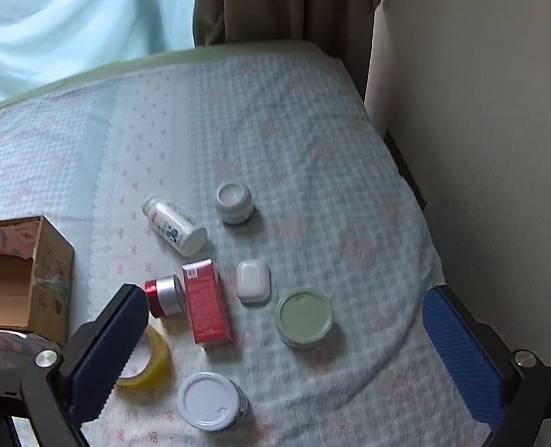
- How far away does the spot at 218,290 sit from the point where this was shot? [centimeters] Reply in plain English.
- Around 39.4cm.
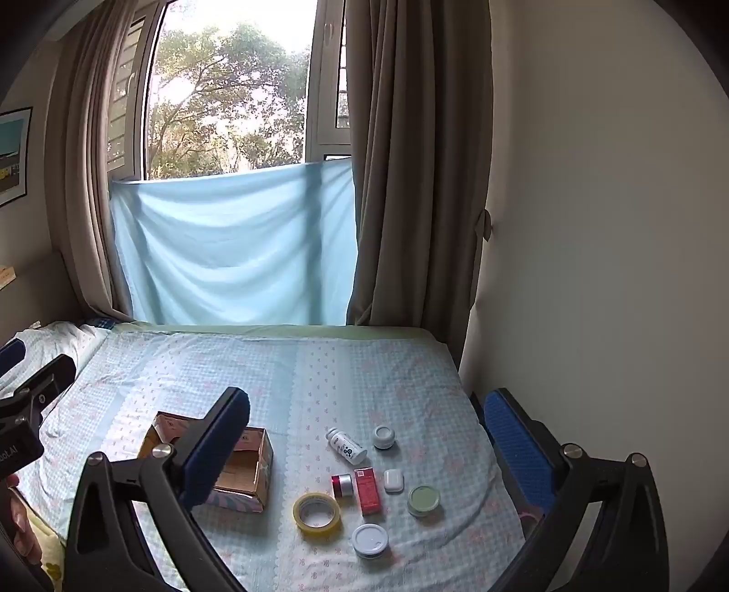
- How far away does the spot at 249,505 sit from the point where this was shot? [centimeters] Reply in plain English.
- Around 44.0cm.
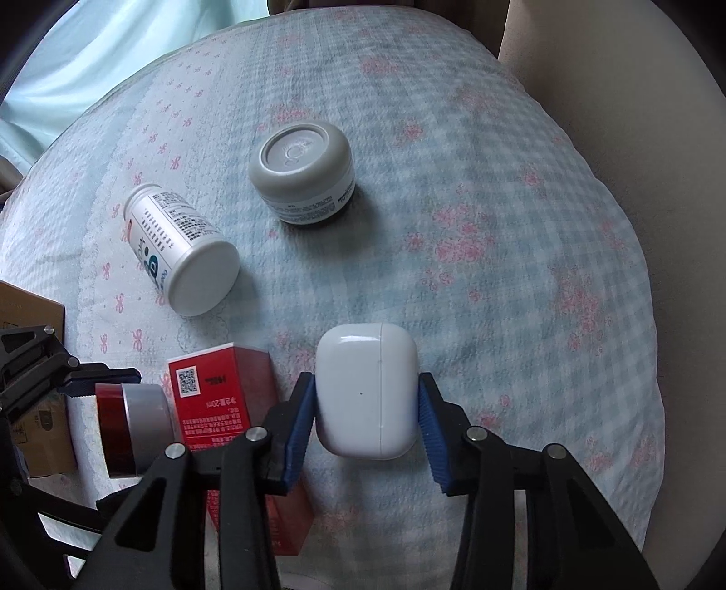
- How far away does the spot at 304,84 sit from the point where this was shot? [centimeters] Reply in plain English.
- Around 19.2cm.
